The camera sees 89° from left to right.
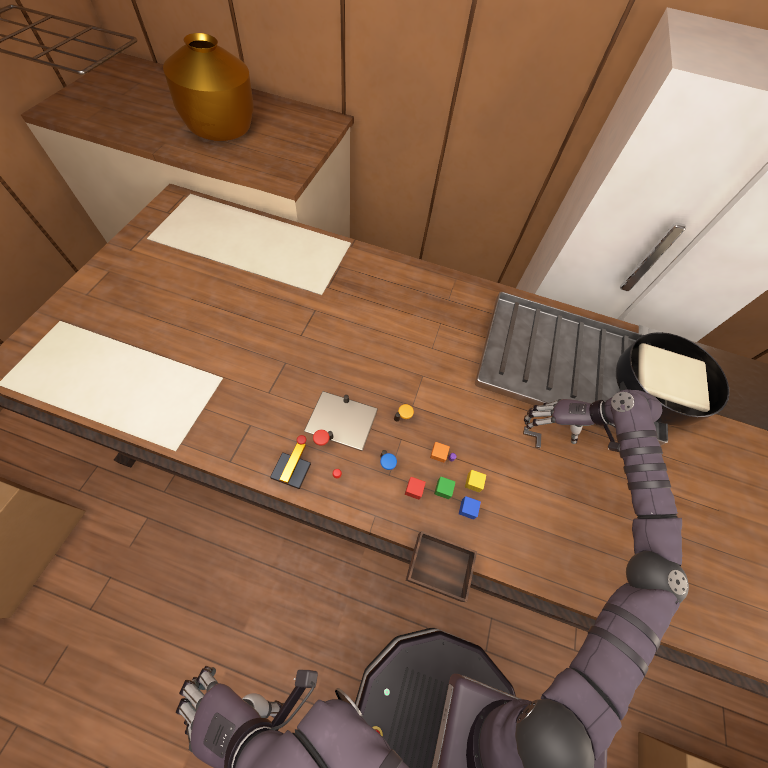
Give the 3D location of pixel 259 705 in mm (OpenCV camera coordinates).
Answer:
(-174, 449, 539)

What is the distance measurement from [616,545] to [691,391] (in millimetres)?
567

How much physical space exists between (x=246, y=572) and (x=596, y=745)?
1490 millimetres

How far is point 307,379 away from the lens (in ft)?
4.13

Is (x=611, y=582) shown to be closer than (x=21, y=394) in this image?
Yes

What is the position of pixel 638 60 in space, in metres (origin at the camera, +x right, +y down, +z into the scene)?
(0.867, -1.103, 1.317)

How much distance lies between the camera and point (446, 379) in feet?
4.27

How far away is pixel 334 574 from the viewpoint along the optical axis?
174.9 cm

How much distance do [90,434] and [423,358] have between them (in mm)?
1063

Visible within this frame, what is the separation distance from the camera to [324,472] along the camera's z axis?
111.5 cm

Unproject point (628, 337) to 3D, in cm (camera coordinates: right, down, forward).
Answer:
(91.1, -17.3, 144.1)

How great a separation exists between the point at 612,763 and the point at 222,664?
1.58 meters

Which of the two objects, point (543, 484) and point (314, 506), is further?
point (543, 484)

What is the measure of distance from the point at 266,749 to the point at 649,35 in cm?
206.9

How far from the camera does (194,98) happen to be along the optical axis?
1470 millimetres

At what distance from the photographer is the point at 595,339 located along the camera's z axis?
143.0 cm

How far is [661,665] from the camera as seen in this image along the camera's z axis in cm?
167.9

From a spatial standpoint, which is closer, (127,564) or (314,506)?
(314,506)

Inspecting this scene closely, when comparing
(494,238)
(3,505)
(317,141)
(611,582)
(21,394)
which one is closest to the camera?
(611,582)

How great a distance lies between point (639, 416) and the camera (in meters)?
0.83

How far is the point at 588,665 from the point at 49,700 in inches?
76.59

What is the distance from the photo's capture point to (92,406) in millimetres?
1152

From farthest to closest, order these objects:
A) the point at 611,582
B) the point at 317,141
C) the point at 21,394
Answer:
the point at 317,141, the point at 21,394, the point at 611,582
